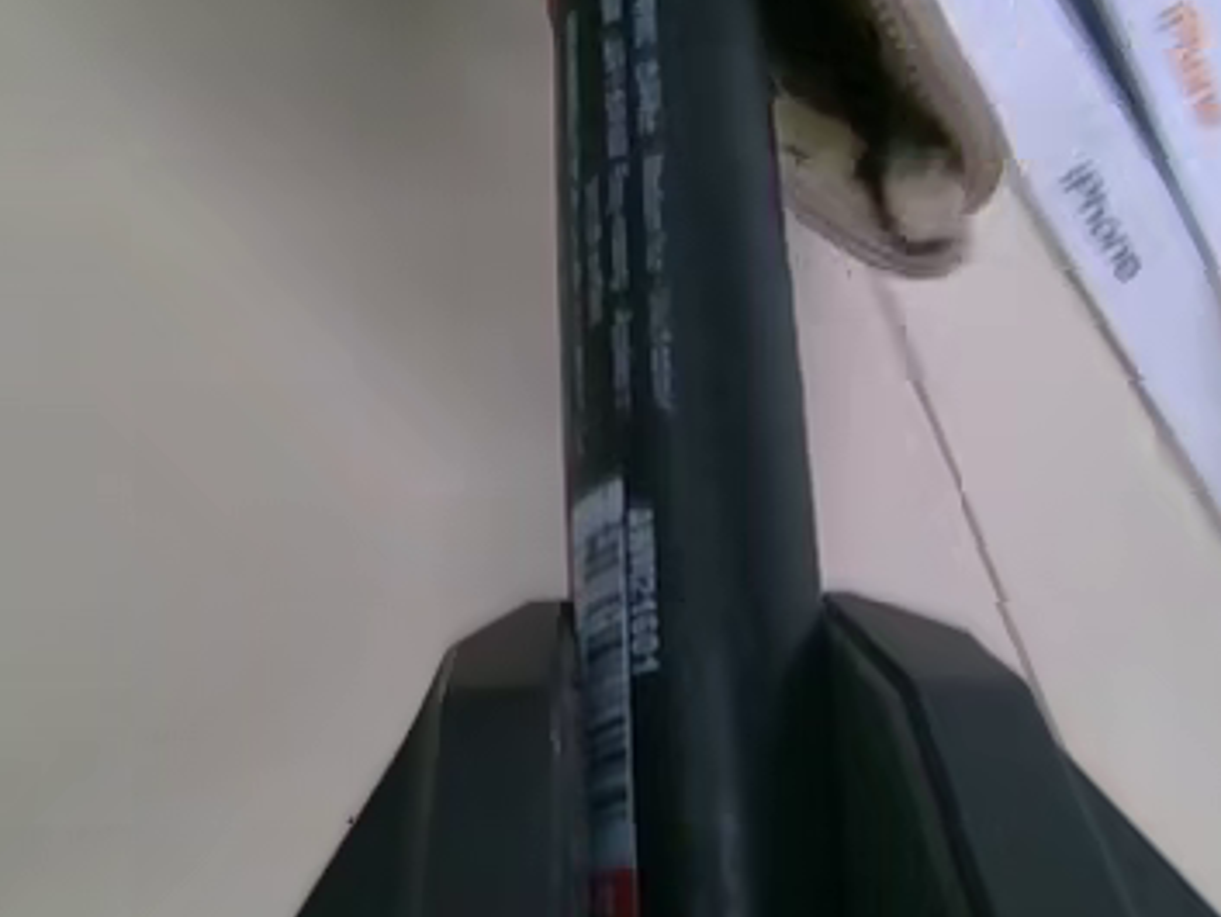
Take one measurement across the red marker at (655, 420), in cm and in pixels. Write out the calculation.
True size ≈ 1.7 cm
Opposite edges: (566, 426), (801, 411)
Size in pixels = √((801 - 566)² + (426 - 411)²) = 235 px
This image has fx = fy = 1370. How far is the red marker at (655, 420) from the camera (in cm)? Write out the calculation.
Depth = focal length × true size / size in pixels = 1370 × 1.7 / 235 = 9.9 cm
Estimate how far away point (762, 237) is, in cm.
10.3
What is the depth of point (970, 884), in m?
0.064
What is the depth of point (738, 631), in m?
0.089
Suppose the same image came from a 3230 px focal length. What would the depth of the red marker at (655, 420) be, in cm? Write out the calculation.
Depth = focal length × true size / size in pixels = 3230 × 1.7 / 235 = 23.4 cm
